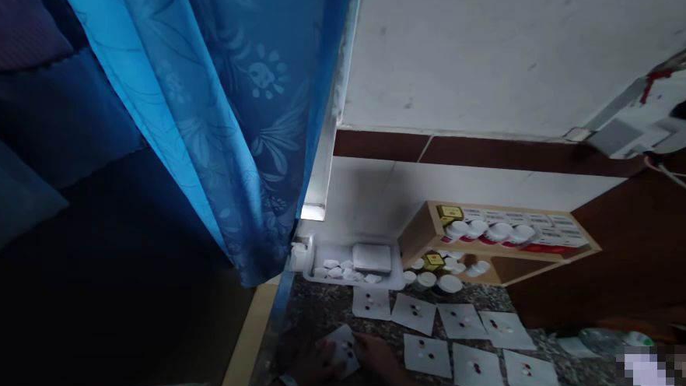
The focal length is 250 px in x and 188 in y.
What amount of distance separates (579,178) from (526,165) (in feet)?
0.390

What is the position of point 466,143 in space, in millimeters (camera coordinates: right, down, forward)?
(207, -113, 466)

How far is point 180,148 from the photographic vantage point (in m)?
0.400

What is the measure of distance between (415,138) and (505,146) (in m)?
0.150

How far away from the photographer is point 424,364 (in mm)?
562

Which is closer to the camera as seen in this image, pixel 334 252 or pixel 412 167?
pixel 412 167

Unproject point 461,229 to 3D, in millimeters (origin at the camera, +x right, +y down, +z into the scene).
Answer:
(236, 100, 545)

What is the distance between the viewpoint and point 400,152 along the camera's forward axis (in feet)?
1.589

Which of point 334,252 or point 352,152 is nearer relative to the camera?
point 352,152

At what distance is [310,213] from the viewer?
2.366 feet

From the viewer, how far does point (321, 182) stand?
64.9 cm

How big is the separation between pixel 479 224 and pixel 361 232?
0.994ft

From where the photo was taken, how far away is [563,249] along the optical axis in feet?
1.949

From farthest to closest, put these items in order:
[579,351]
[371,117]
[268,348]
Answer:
[579,351], [268,348], [371,117]

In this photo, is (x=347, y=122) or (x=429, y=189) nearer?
(x=347, y=122)

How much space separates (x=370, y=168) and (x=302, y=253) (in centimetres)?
40.3

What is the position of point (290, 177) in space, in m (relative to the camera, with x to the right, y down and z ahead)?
(-0.090, -0.034, 0.403)

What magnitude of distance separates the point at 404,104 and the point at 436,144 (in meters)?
0.111

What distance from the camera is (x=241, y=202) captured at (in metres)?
0.507

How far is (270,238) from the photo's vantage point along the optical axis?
29.45 inches

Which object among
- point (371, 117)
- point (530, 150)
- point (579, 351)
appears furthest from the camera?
point (579, 351)

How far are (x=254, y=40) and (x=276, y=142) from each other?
0.138m

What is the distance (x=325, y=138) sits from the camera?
538mm
